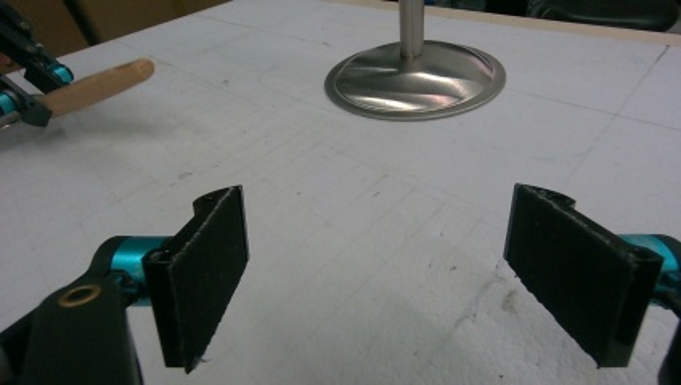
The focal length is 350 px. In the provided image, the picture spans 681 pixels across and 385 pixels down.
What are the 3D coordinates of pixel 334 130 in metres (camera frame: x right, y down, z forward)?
(-0.004, -0.044, 0.248)

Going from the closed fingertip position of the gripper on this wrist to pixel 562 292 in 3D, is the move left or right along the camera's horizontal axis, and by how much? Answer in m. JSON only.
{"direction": "right", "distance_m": 0.042}

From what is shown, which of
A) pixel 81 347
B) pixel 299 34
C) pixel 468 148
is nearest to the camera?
pixel 81 347

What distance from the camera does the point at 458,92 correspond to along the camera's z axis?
0.25m

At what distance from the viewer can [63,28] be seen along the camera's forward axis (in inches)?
59.80

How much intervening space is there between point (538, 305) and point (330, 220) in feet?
0.33

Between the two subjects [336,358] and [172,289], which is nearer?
[172,289]

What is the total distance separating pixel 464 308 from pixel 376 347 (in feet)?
0.12

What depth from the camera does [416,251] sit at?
0.529ft

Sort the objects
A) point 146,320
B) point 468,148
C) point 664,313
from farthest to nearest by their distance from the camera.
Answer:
point 468,148 → point 146,320 → point 664,313

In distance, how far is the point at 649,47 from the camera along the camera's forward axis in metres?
0.28

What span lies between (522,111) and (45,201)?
324 mm

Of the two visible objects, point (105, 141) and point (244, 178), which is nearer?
point (244, 178)

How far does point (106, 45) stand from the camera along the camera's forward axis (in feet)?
1.62

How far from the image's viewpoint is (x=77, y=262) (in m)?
0.18

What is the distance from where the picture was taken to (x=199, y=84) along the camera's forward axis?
1.126ft

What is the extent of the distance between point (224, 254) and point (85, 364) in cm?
4.1

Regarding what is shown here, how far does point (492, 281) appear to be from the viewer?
145 millimetres

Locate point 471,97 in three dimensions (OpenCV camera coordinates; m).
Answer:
(0.094, -0.068, 0.249)

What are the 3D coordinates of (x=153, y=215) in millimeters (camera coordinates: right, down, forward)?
(-109, 14, 203)

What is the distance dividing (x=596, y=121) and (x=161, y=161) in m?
0.29

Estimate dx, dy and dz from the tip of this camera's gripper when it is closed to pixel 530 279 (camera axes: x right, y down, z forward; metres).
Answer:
(0.041, 0.016, -0.022)

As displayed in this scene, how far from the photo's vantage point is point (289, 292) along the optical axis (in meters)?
0.15

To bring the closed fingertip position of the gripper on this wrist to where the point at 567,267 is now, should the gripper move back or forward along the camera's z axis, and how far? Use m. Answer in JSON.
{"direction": "back", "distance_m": 0.036}

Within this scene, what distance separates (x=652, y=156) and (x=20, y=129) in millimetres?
481

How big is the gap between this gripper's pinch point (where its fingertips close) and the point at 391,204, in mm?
76

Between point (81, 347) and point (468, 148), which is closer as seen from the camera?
point (81, 347)
